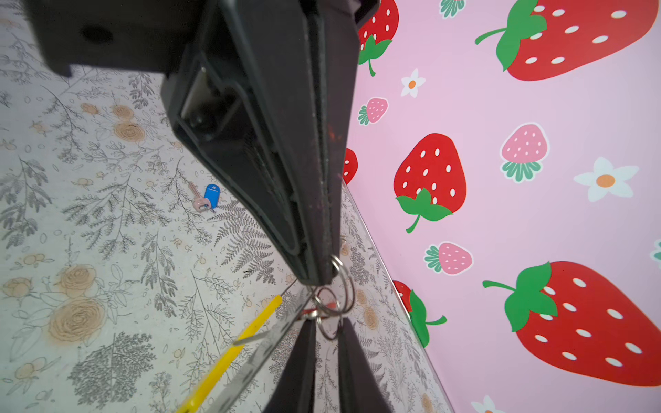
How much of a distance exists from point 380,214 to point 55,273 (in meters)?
0.58

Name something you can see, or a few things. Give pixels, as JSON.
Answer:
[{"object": "small split rings", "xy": [327, 302]}]

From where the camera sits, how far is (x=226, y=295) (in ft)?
1.08

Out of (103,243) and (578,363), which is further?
(578,363)

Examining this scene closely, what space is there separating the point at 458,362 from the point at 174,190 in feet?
2.09

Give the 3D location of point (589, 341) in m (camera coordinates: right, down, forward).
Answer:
(0.418, 0.209, 0.367)

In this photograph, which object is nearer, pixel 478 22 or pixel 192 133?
pixel 192 133

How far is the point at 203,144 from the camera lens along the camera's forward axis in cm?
8.7

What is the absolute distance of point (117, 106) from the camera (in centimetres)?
38.1

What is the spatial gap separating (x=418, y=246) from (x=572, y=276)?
257 millimetres

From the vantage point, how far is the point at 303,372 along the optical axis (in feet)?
0.22

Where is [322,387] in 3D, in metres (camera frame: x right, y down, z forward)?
(-0.006, 0.258, 0.342)

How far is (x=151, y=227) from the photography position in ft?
1.04

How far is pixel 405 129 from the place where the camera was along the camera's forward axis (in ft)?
1.92

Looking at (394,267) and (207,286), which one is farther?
(394,267)

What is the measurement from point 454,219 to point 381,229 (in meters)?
0.18

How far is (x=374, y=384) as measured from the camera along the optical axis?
6.3cm

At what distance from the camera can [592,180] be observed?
1.206ft
